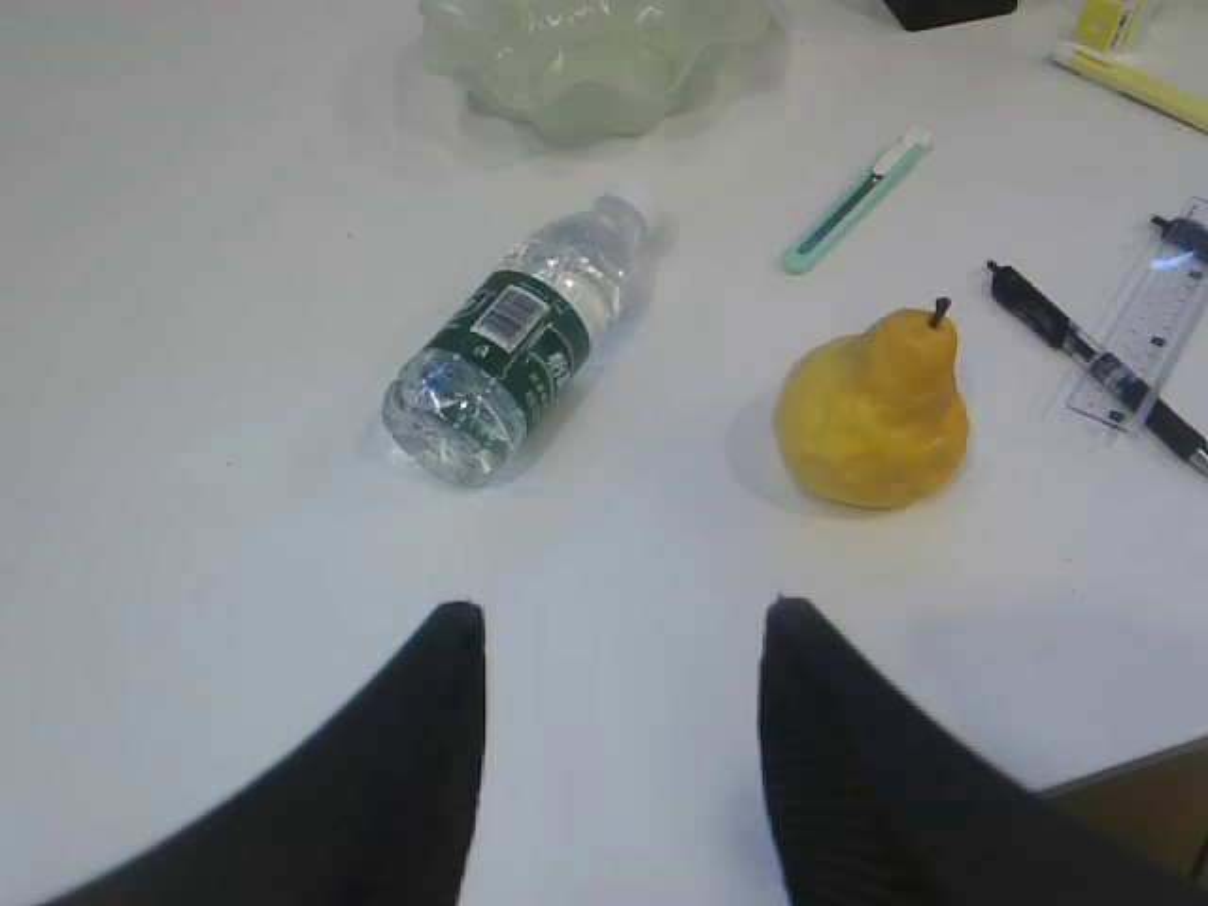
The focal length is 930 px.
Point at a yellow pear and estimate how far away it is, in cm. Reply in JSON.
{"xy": [871, 410], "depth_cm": 34.7}
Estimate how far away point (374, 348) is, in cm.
47.7
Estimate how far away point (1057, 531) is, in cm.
37.4
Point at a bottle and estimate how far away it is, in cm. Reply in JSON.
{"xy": [463, 404], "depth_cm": 38.1}
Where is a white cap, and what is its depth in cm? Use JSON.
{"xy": [631, 189], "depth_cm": 46.6}
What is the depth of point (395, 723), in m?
0.087
